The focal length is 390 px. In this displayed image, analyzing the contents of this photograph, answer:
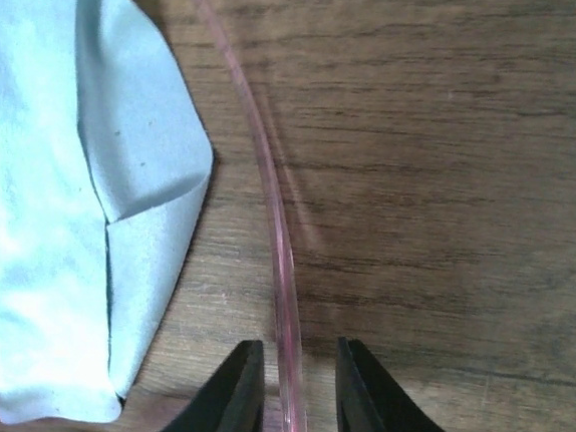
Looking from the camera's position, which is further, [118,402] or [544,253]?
[118,402]

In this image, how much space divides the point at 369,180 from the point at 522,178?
0.111 feet

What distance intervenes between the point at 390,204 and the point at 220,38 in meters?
0.056

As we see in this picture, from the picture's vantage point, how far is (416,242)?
94 mm

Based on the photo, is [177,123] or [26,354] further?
[26,354]

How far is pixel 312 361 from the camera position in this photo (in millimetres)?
105

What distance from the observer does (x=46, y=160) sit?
98 millimetres

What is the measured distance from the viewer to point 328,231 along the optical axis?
0.097 metres

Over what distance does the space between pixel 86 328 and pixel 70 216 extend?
3.2cm

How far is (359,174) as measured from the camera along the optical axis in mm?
92

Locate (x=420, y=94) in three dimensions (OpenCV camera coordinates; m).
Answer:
(0.030, -0.027, 0.087)

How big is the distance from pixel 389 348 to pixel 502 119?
61 mm

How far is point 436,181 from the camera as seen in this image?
0.295 ft

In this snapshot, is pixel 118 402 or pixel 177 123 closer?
pixel 177 123

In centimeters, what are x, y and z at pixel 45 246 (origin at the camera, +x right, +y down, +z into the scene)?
(-6.5, 0.8, 10.6)

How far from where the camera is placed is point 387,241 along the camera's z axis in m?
0.095

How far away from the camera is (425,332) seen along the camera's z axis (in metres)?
0.098

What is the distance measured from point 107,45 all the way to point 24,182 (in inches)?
1.66

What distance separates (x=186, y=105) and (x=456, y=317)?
8.4cm

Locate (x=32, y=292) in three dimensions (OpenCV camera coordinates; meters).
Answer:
(-0.072, 0.021, 0.110)

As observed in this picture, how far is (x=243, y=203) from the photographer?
9.9 centimetres
